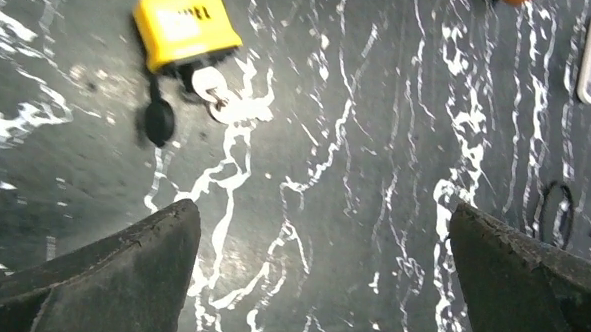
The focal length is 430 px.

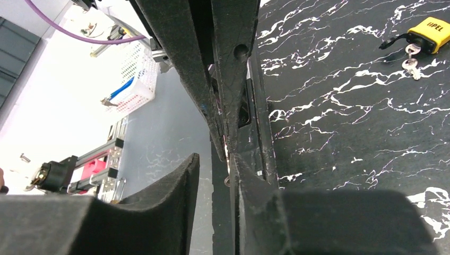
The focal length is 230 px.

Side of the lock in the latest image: right.
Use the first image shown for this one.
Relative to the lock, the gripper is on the right.
